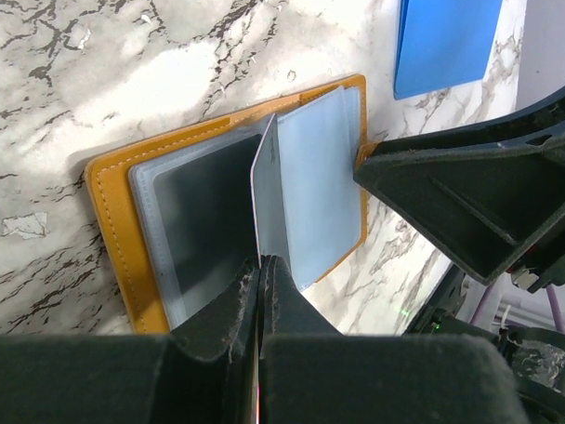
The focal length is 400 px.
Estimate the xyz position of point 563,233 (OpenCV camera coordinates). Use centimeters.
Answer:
(12.2, 0.9, 17.3)

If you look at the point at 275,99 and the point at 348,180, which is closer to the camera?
the point at 275,99

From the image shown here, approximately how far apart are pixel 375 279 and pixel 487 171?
0.144m

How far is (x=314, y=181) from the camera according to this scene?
0.198 m

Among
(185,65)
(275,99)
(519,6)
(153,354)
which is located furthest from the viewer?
(519,6)

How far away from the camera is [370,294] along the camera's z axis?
0.299m

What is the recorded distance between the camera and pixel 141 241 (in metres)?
0.137

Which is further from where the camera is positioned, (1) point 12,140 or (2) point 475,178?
(2) point 475,178

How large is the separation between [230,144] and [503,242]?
0.420ft

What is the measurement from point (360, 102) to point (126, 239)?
0.468 feet

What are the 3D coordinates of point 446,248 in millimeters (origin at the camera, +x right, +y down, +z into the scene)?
(78, 17, 191)

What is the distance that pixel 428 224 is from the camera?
0.195 meters

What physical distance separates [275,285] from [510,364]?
325 mm

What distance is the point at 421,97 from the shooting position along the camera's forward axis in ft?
0.928

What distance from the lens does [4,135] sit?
10.6 cm

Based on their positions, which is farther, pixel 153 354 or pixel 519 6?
pixel 519 6

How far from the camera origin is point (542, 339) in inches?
13.35

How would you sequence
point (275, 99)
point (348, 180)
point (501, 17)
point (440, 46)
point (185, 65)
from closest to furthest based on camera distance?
point (185, 65), point (275, 99), point (348, 180), point (440, 46), point (501, 17)

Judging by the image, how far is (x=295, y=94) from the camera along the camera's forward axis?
18.4cm

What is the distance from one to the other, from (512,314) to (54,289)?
2.353 ft

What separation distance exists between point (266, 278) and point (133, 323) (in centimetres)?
5.9

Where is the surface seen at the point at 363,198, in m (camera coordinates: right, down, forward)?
(0.049, -0.008, 0.244)

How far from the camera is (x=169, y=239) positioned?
14.3cm
